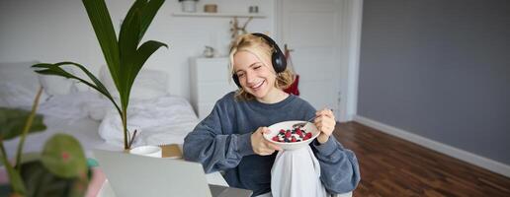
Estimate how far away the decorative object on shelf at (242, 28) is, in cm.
354.7
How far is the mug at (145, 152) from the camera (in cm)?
98.1
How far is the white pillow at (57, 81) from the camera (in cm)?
259.0
